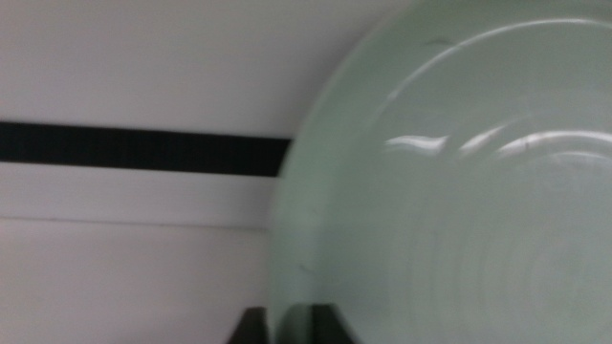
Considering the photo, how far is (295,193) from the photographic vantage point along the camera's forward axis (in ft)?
0.46

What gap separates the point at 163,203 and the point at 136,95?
3.5 cm

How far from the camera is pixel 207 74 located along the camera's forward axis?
137 mm

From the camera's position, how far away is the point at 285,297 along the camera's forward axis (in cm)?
13.6

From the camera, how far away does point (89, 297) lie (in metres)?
0.13

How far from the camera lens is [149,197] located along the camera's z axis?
0.13 metres

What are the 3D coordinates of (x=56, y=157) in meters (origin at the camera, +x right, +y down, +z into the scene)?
(-0.077, -0.005, 0.134)

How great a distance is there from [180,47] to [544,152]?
12.3 centimetres

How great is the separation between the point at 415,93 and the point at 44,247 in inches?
4.91

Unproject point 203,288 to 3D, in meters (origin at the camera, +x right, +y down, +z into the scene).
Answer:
(-0.032, 0.036, 0.134)

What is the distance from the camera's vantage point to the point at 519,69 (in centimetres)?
14.4

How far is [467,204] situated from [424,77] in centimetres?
4.4

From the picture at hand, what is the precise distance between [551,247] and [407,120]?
6.3 cm

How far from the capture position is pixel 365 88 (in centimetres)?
14.0

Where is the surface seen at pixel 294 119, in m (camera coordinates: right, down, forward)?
(-0.004, -0.017, 0.139)

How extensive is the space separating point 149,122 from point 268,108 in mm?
37

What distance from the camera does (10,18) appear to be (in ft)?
0.44

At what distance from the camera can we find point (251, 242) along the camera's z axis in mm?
137
